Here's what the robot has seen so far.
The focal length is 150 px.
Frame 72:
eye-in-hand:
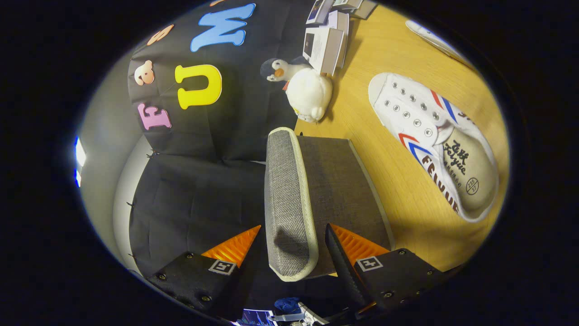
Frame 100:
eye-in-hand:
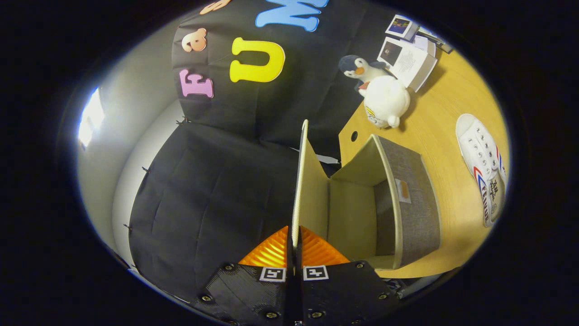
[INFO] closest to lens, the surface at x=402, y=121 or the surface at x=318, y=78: the surface at x=402, y=121
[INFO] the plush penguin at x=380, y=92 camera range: 313 millimetres
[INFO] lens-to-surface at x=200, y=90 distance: 750 millimetres
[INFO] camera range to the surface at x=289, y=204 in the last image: 864 millimetres
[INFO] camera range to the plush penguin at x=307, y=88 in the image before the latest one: 342 millimetres
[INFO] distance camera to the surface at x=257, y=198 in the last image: 817 millimetres
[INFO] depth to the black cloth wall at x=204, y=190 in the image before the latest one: 842 millimetres
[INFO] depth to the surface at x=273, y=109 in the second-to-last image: 782 millimetres
